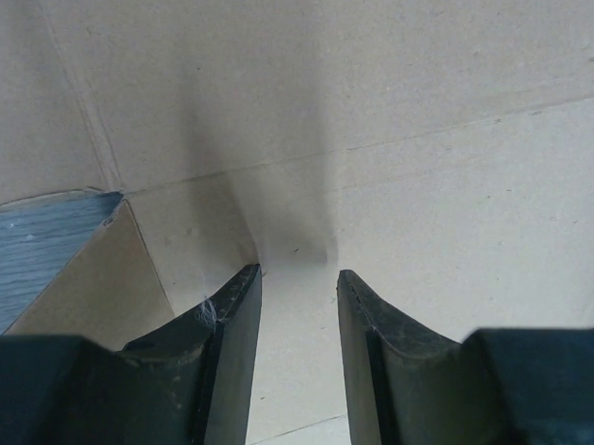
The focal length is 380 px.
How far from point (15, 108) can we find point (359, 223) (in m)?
0.13

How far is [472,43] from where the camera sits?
0.14 m

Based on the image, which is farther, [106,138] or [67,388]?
[106,138]

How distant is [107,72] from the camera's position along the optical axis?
111 mm

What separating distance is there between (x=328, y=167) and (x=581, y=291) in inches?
8.25

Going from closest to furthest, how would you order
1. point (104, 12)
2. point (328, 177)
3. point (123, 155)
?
point (104, 12)
point (123, 155)
point (328, 177)

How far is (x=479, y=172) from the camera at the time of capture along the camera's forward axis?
0.547 ft

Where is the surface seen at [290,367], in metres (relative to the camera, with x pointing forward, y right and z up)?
(0.203, -0.003, -0.078)

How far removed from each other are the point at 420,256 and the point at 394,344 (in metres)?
0.12

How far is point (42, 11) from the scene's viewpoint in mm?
100

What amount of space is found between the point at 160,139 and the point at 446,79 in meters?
0.10

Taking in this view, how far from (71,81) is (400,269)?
0.498 ft

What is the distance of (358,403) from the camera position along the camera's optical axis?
0.309ft

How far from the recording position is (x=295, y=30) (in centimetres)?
11.8

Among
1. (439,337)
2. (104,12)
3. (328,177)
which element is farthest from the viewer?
(328,177)

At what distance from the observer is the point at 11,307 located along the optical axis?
142 mm

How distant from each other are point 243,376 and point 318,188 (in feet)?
0.25

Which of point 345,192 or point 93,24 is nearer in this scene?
point 93,24

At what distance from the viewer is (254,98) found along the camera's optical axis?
12.6cm

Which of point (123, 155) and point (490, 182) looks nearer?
point (123, 155)

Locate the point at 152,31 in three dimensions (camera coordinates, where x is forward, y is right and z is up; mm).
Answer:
(109, -41, 55)

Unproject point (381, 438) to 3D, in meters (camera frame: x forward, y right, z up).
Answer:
(0.070, 0.016, -0.041)

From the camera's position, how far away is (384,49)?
12.8cm
